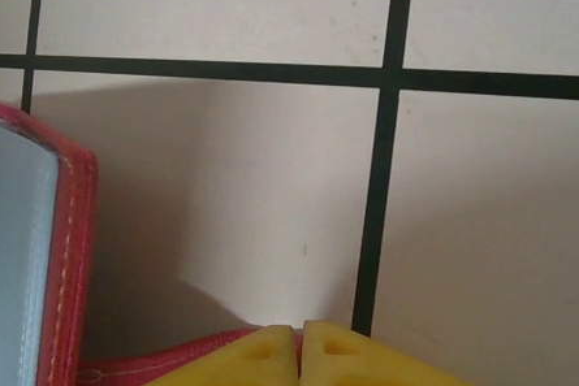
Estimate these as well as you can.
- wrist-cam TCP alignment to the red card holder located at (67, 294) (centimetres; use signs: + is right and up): [-4.3, 0.9]
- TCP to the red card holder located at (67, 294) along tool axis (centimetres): 0.5
